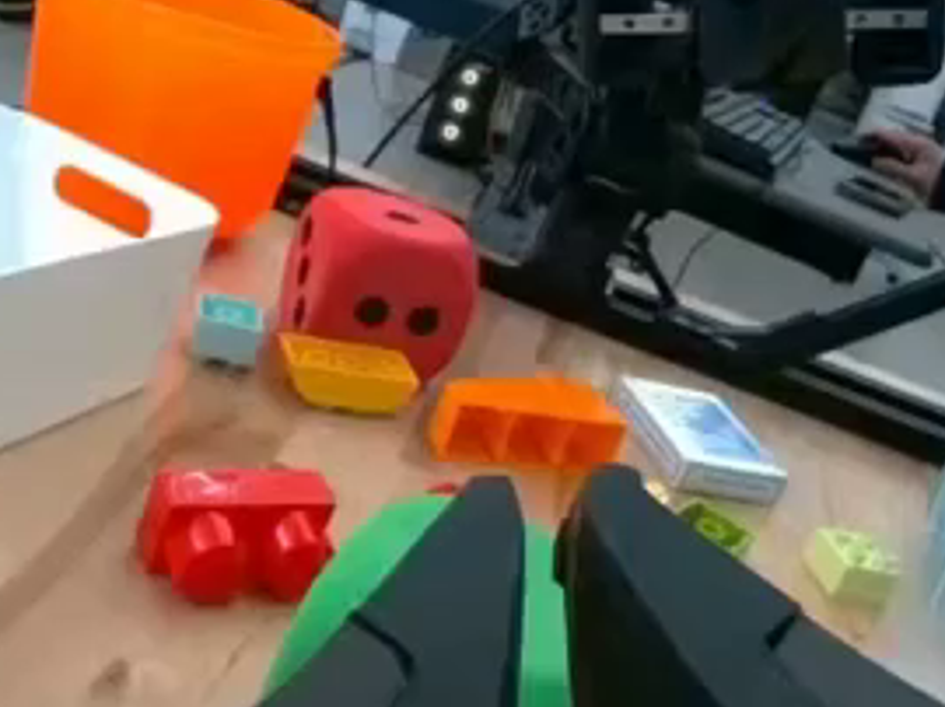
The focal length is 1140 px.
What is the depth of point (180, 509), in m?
0.374
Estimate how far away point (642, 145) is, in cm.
71.8
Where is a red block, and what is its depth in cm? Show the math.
Pixel: (379, 260)
Endpoints: (290, 245), (471, 311)
Apparent size = √((471 − 290)² + (311 − 245)²) = 193 px
Actual size ≈ 9.7 cm
Depth = focal length × actual size ÷ apparent size = 1140 × 9.7 ÷ 193 = 57.3 cm
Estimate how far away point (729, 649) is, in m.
0.069
